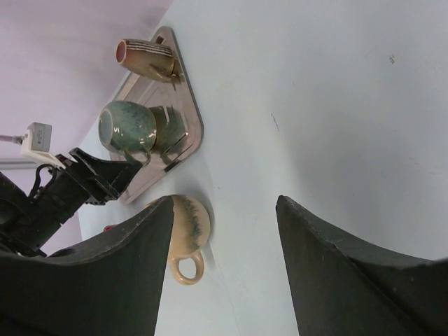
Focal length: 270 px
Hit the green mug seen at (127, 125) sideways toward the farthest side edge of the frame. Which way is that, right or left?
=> right
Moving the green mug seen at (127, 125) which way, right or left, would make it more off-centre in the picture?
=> left
